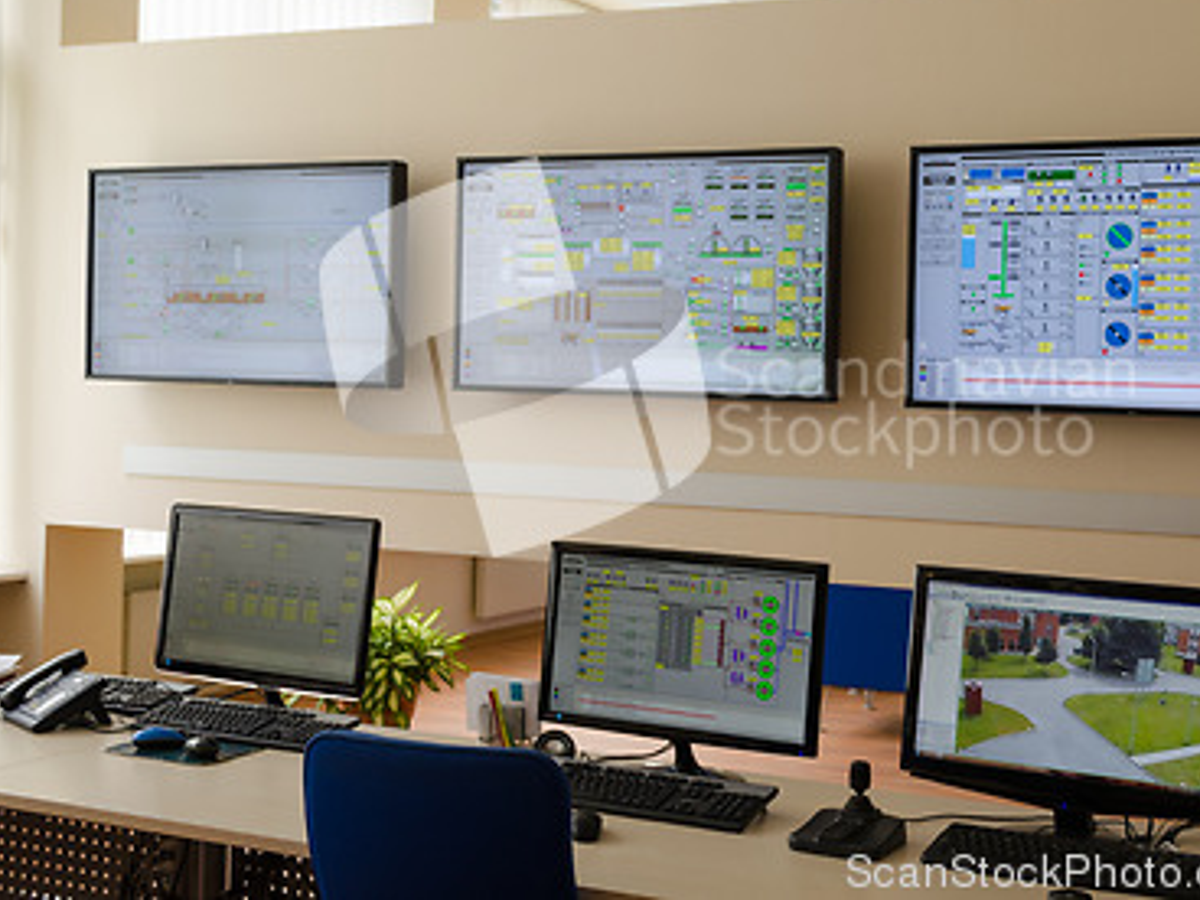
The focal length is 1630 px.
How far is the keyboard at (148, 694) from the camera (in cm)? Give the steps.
Opposite edges: (104, 681), (195, 691)
True size ≈ 20.1 cm
Apparent size = √((195 − 104)² + (691 − 681)²) = 92 px
Depth = focal length × true size ÷ apparent size = 1630 × 20.1 ÷ 92 = 356.1 cm
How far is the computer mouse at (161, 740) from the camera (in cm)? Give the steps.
Opposite edges: (131, 738), (185, 737)
True size ≈ 10.5 cm
Apparent size = √((185 − 131)² + (738 − 737)²) = 54 px
Depth = focal length × true size ÷ apparent size = 1630 × 10.5 ÷ 54 = 316.9 cm
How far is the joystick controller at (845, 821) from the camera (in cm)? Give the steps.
Opposite edges: (789, 836), (906, 836)
True size ≈ 19.5 cm
Apparent size = 906 − 789 = 117 px
Depth = focal length × true size ÷ apparent size = 1630 × 19.5 ÷ 117 = 271.7 cm
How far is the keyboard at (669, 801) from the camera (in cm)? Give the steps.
Opposite edges: (560, 766), (775, 797)
True size ≈ 38.0 cm
Apparent size = √((775 − 560)² + (797 − 766)²) = 217 px
Depth = focal length × true size ÷ apparent size = 1630 × 38.0 ÷ 217 = 285.4 cm
